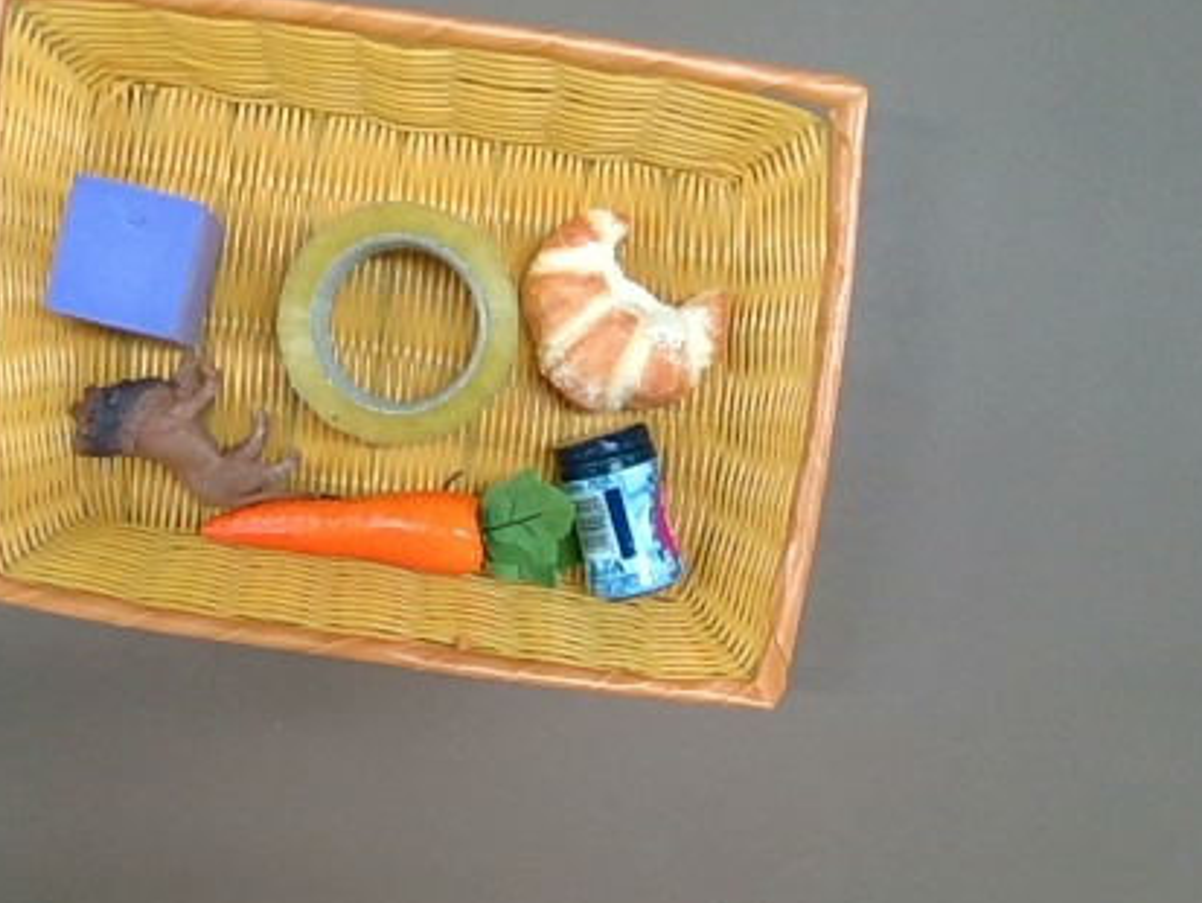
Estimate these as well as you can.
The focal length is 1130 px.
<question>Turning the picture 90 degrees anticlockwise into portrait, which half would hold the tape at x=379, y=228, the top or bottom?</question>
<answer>bottom</answer>
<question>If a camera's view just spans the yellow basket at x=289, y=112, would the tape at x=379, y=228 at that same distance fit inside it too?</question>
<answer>yes</answer>
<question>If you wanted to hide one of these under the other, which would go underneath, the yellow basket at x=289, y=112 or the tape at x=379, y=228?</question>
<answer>the tape</answer>
